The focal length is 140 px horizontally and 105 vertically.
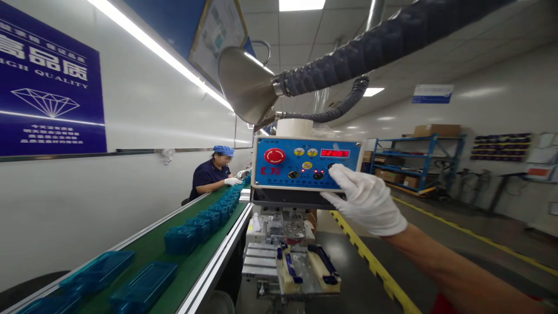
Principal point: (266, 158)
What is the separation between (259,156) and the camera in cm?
27.0

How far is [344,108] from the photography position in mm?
1178

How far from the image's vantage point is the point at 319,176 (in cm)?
27.7

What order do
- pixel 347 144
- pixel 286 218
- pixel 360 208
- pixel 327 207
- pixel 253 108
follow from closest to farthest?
1. pixel 360 208
2. pixel 347 144
3. pixel 327 207
4. pixel 286 218
5. pixel 253 108

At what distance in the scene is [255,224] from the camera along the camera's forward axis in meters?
0.658

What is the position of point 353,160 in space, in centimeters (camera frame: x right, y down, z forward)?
(16.9, 0.6, 26.5)

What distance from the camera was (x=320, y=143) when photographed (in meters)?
0.260

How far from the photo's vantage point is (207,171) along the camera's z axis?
4.439 feet

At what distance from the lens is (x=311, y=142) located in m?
0.261

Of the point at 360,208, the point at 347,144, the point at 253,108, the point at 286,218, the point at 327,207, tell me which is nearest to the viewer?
the point at 360,208

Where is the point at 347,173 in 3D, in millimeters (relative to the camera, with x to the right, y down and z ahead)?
(138, 36, 234)

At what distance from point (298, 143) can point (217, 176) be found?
1.324 m

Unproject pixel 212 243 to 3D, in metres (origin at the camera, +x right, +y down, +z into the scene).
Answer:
(-0.240, 0.498, 0.591)

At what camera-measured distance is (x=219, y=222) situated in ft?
2.233

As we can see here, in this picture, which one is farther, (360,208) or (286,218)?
(286,218)

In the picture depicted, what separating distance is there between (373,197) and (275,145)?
0.196 meters

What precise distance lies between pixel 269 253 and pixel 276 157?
504 mm

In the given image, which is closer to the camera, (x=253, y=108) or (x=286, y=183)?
(x=286, y=183)

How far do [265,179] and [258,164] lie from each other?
0.139ft

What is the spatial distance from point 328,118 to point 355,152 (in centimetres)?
104.0

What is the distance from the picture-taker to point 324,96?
2540 mm

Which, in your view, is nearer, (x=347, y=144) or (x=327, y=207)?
(x=347, y=144)

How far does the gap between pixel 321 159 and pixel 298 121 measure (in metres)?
0.134
